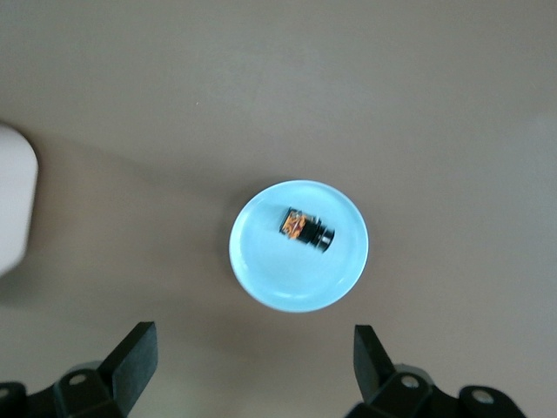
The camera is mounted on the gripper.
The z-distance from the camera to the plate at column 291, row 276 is 0.472 m.
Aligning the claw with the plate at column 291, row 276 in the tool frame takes 0.028 m right and 0.068 m down.
